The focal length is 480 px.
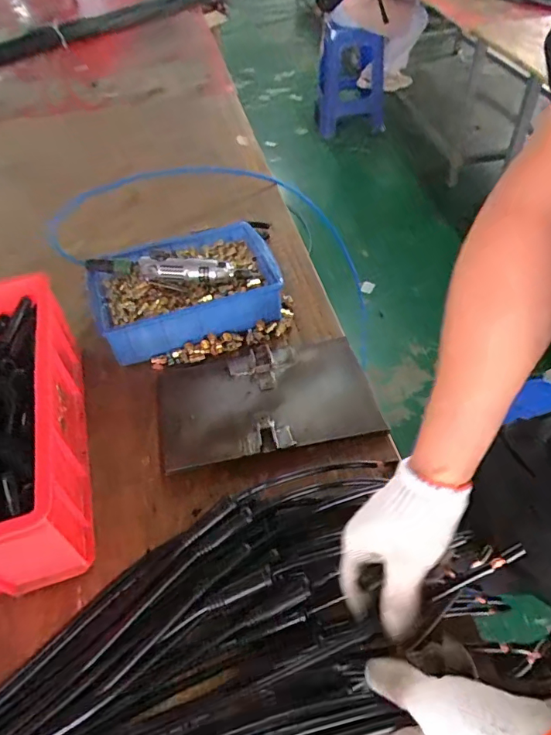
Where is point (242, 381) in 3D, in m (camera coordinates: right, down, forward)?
(-0.048, 0.021, 0.700)

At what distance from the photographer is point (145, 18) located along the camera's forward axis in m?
1.950

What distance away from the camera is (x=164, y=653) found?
471mm

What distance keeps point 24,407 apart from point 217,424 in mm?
246

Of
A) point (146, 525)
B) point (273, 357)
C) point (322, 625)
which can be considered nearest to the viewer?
point (322, 625)

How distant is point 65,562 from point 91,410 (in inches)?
8.52

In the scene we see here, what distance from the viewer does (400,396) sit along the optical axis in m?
1.582

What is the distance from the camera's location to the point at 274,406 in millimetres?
666

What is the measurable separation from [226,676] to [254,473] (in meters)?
0.221

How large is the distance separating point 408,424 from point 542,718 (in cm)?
124.0

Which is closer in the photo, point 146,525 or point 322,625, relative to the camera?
point 322,625

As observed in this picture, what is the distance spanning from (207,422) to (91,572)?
0.220m

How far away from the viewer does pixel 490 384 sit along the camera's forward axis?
15.02 inches

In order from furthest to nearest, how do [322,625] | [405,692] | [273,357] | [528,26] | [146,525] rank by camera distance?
[528,26]
[273,357]
[146,525]
[322,625]
[405,692]

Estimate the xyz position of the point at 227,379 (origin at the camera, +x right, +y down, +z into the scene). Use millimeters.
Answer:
(-69, 17, 701)

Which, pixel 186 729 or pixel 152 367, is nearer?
pixel 186 729

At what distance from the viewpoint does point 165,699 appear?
0.461 meters

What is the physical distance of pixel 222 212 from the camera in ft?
3.532

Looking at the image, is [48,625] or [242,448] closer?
[48,625]

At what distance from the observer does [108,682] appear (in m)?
0.458

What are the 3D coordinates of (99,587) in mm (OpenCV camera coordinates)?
(-196, 245, 536)

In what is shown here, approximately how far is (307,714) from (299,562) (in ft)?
0.430

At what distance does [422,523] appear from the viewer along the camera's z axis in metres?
0.387
